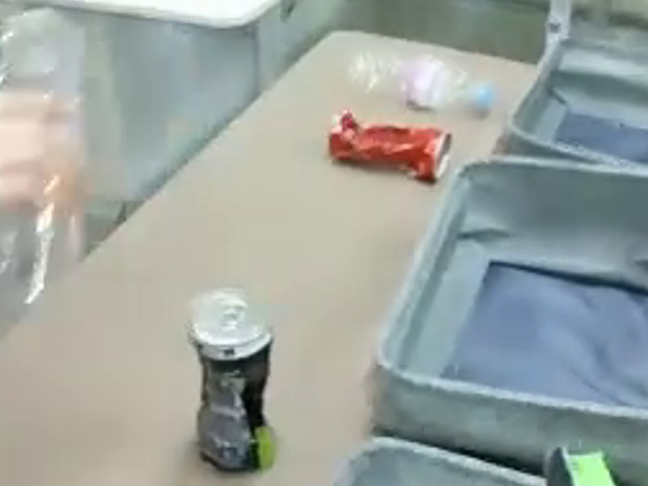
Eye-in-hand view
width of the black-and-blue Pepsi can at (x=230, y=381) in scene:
0.041 m
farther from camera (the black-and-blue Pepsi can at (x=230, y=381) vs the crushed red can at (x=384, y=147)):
the crushed red can
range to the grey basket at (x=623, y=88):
1.024 m
